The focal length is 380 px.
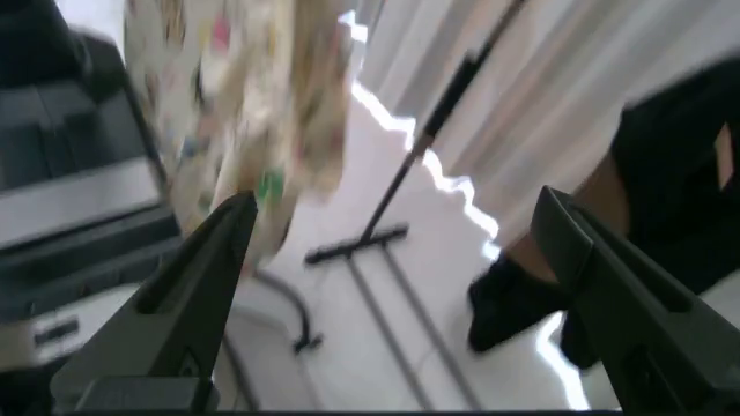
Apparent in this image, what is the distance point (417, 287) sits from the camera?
1.249m

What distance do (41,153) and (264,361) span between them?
0.555m

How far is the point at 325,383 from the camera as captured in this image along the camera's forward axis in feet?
3.232

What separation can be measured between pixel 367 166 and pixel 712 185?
1.145 metres

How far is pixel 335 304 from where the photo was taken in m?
1.124

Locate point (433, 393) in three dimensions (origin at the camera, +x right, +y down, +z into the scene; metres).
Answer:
(0.186, 0.530, 1.053)

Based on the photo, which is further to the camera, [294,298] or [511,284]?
[294,298]

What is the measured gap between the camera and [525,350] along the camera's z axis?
1.222 meters

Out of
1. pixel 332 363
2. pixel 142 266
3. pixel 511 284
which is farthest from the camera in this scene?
pixel 332 363

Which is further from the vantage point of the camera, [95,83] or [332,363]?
[332,363]

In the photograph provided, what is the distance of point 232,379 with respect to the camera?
73.0cm

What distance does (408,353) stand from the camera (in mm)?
1104

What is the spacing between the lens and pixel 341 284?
45.99 inches

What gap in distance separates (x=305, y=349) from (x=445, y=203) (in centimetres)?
79.2

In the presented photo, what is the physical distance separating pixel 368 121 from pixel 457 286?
0.799 metres

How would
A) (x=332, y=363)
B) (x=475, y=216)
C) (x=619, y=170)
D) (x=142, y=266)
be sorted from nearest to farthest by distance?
(x=142, y=266)
(x=619, y=170)
(x=332, y=363)
(x=475, y=216)

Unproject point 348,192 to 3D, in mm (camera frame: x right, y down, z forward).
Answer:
(-69, -51, 1400)

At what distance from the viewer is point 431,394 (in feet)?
3.444

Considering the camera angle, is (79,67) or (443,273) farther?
(443,273)

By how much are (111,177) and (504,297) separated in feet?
2.417

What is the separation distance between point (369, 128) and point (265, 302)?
2.890 ft

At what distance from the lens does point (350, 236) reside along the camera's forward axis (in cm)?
128.8

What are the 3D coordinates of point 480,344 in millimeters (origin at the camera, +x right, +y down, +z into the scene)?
(250, 307, 825)
